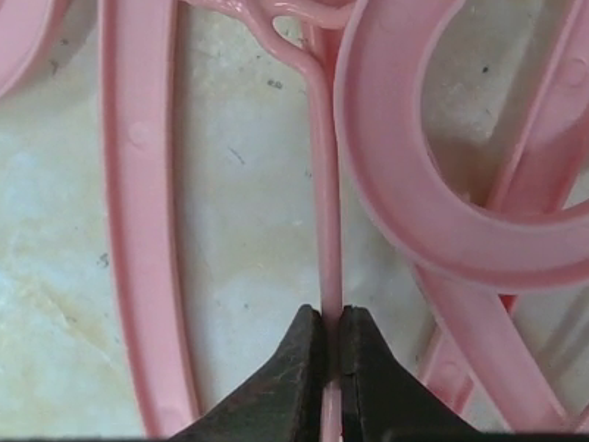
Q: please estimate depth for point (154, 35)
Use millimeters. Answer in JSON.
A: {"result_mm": 141}
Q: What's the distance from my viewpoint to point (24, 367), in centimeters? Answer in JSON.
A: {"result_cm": 18.6}
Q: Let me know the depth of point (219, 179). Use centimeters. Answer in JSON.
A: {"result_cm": 15.8}
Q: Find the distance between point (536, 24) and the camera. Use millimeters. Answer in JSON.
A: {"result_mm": 136}
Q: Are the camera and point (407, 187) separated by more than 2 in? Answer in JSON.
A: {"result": true}
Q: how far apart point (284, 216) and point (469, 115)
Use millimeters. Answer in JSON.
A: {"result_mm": 51}
